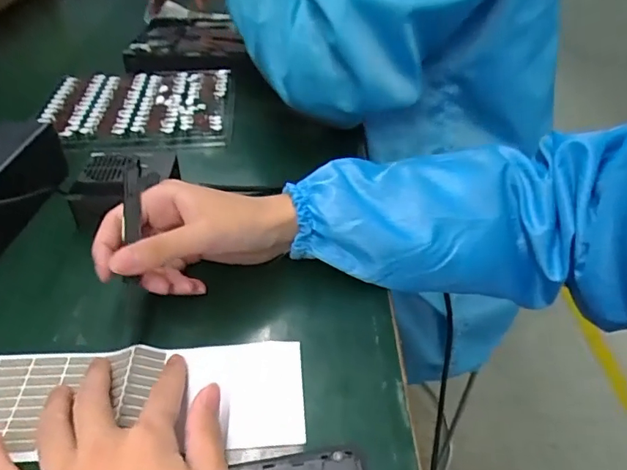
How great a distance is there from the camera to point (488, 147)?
0.39m

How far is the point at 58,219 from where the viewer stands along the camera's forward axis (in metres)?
0.40

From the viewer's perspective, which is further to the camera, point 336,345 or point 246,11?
point 246,11

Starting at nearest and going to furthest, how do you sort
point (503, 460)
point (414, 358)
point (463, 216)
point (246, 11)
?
point (463, 216), point (246, 11), point (414, 358), point (503, 460)

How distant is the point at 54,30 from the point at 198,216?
3.701 feet

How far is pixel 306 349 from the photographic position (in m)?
0.32

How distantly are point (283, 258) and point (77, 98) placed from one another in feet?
1.19

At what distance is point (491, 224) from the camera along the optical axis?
1.185 feet

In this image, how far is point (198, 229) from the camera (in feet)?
1.04

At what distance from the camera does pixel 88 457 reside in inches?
8.81

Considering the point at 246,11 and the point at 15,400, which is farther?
the point at 246,11

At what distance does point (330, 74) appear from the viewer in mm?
428

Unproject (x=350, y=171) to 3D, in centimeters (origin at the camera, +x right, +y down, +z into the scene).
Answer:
(2.8, -4.8, 37.5)

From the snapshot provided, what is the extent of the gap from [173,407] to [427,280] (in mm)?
196

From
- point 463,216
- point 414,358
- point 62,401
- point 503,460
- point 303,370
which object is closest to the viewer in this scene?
point 62,401

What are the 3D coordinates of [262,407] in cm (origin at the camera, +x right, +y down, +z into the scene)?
(-3.0, 10.1, 29.3)

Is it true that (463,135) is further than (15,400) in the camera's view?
Yes

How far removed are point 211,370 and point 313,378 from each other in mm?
65

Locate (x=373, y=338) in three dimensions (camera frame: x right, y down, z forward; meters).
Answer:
(0.040, 0.069, 0.331)

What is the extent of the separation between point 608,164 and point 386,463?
0.25 metres

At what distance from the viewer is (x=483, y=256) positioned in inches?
14.74

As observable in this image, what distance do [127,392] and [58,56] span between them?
1190 mm

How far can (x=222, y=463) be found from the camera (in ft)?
0.78
